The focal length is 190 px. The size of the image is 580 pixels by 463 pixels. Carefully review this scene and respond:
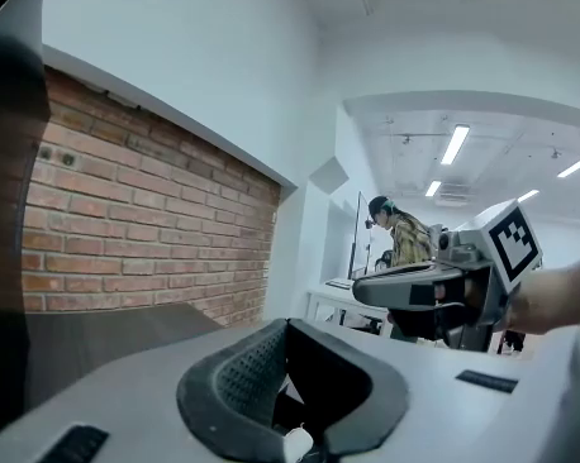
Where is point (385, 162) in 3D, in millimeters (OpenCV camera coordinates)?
(2189, -1568, 3964)

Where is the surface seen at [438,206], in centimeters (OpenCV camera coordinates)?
(417.9, -66.8, 457.9)

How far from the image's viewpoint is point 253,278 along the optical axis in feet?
3.59

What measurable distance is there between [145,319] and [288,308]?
0.81 meters

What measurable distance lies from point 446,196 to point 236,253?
5928 mm

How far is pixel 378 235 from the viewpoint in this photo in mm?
4088

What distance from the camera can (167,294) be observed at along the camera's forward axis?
2.120ft

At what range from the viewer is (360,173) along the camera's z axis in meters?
2.84

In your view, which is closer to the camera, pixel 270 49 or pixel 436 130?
pixel 270 49

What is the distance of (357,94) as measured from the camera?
1.18 m

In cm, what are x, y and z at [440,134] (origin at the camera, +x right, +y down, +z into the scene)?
(260.3, -165.6, 259.3)

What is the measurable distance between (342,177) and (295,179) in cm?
42.2

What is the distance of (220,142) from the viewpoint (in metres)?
0.69

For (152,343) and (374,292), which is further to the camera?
(152,343)

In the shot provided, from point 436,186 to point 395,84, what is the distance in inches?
164.91

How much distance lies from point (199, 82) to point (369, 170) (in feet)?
12.35

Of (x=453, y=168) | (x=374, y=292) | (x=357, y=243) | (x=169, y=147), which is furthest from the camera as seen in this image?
(x=453, y=168)

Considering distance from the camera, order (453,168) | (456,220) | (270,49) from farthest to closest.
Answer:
(456,220) → (453,168) → (270,49)

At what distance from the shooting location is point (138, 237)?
1.780 feet

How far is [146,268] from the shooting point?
572 millimetres

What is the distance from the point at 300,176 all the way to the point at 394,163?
12.475ft

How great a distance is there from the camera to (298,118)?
3.666 feet

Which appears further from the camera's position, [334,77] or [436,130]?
[436,130]
